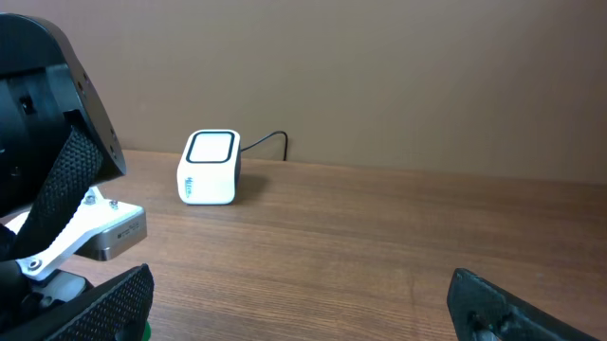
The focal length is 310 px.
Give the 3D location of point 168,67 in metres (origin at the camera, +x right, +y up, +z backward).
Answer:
(-0.262, 0.203, -0.607)

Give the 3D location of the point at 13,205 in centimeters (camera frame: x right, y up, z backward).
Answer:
(-10.4, -1.3, -11.0)

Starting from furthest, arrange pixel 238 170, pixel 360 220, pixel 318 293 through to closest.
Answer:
pixel 238 170 → pixel 360 220 → pixel 318 293

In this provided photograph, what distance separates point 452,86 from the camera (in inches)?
21.12

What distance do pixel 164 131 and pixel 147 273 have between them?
642 millimetres

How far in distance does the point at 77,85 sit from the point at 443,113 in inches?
22.37

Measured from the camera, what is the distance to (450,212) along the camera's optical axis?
47.7 centimetres

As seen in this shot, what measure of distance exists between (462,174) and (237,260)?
1.524 ft

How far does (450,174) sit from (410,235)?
0.239 m

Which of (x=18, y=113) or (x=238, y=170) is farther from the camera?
(x=238, y=170)

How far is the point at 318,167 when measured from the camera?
0.626m

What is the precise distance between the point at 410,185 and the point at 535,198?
207 millimetres

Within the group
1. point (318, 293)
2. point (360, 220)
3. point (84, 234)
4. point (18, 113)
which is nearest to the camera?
point (18, 113)

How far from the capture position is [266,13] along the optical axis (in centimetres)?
53.5

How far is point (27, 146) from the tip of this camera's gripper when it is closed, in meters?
0.104

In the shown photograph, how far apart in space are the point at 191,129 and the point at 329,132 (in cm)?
29.7

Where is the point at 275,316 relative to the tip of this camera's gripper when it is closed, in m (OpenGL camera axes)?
(-0.025, -0.111, -0.209)

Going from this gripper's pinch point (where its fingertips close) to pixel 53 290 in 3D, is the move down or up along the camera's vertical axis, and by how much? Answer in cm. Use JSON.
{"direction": "down", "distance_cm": 2.9}

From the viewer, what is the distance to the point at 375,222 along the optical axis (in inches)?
17.88

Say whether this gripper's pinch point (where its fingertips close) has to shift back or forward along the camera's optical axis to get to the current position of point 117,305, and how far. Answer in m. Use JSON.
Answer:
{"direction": "back", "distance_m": 0.018}

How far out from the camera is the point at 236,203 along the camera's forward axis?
498 mm

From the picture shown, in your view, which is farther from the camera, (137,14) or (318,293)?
(137,14)

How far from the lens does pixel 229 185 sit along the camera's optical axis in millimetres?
477

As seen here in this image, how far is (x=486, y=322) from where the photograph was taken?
76 millimetres

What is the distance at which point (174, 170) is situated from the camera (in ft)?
1.992

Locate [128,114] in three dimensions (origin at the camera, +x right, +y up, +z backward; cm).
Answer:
(-37.7, 12.2, -67.0)

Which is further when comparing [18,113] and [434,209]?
[434,209]
